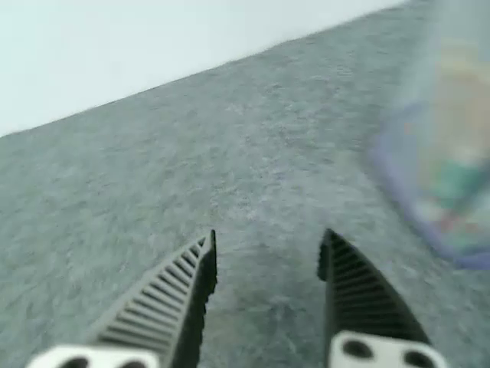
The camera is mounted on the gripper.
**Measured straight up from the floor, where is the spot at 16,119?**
~1.6 centimetres

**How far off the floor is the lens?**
~27.1 centimetres

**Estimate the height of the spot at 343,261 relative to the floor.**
~16.8 centimetres

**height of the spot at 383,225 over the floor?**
~0.0 centimetres

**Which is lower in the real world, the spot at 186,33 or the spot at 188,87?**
the spot at 188,87

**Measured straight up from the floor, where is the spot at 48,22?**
~11.4 centimetres

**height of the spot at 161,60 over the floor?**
~3.1 centimetres

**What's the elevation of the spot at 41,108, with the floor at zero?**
~2.0 centimetres

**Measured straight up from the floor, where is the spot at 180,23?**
~6.9 centimetres

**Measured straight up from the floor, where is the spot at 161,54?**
~3.9 centimetres

